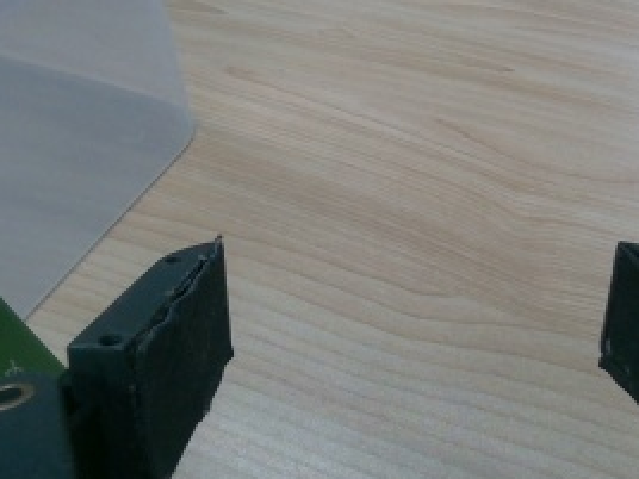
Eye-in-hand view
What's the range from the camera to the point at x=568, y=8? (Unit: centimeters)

31.3 centimeters, roughly.

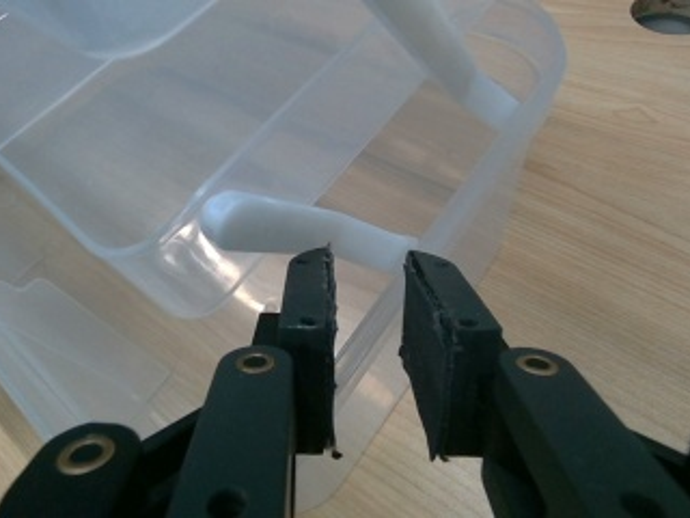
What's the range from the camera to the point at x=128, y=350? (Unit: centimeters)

22.7 centimeters, roughly.

